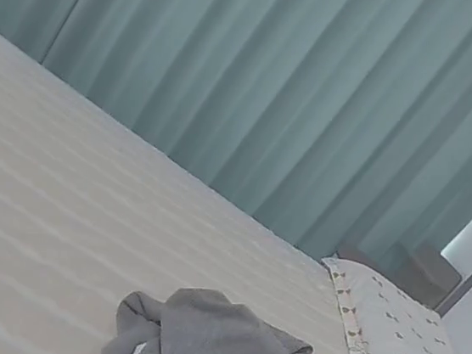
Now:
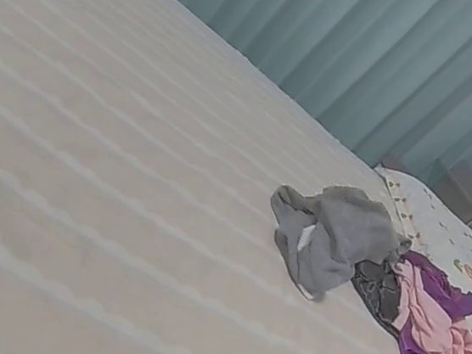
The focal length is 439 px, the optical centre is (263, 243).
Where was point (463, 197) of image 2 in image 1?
[428, 280]
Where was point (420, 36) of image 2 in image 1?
[357, 112]
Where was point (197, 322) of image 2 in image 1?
out of view
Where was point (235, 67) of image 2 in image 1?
[139, 163]
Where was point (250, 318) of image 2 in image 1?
out of view
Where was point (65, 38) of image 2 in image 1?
out of view
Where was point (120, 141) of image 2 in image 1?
out of view
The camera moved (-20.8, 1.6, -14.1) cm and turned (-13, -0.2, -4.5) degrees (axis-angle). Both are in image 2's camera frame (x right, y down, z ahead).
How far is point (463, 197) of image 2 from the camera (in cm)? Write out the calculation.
In image 1: (428, 280)
Lens distortion: too large to triangulate
Depth ≈ 169.0 cm
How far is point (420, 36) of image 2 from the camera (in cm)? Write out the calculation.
In image 1: (357, 112)
Lens distortion: too large to triangulate
Depth ≈ 153.9 cm
